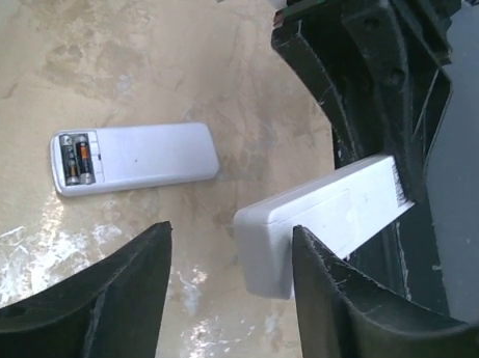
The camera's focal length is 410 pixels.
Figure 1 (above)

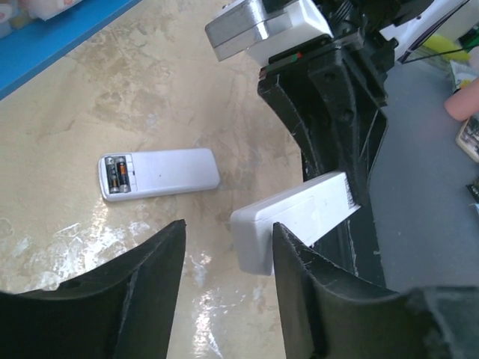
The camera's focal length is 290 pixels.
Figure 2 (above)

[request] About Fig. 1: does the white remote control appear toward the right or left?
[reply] left
